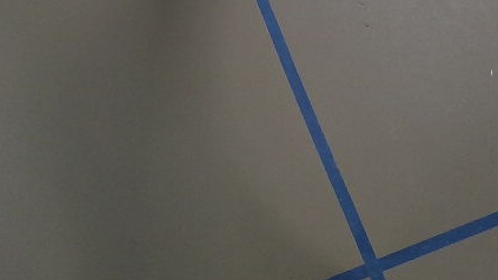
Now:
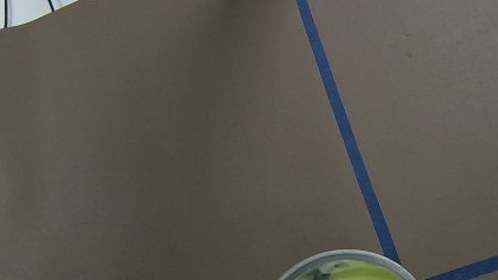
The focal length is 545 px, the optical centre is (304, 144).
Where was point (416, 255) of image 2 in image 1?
[383, 230]
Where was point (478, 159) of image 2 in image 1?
[440, 130]
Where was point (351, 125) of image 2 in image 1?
[310, 100]
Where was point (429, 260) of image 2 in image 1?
[395, 234]
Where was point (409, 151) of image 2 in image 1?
[370, 125]
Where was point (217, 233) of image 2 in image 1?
[178, 219]
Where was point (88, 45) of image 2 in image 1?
[16, 21]
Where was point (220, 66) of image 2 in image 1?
[167, 41]
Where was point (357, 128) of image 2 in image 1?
[317, 104]
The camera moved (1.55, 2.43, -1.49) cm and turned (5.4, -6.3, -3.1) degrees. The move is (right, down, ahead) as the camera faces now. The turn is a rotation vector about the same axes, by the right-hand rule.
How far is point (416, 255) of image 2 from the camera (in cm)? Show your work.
Match in image 1: (383, 230)
Lens distortion: small
Without the rotation = (383, 230) rotated by (-5.4, 6.3, 3.1) degrees = (441, 292)
Disparity in y = 292 - 255 = 37 px
Pixels from centre = 292 - 144 = 148 px
Depth = (focal length * move down - pixels from centre * move ahead) / disparity = (545 * 2.43 - 148 * (-1.49)) / 37 = (1324.35 - (-220.52)) / 37 = 1544.87 / 37 = 41.8 cm
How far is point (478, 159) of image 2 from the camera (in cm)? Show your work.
Match in image 1: (440, 130)
Lens distortion: small
Without the rotation = (440, 130) rotated by (-5.4, 6.3, 3.1) degrees = (505, 191)
Disparity in y = 191 - 159 = 32 px
Pixels from centre = 191 - 144 = 47 px
Depth = (focal length * move down - pixels from centre * move ahead) / disparity = (545 * 2.43 - 47 * (-1.49)) / 32 = (1324.35 - (-70.03)) / 32 = 1394.38 / 32 = 43.6 cm
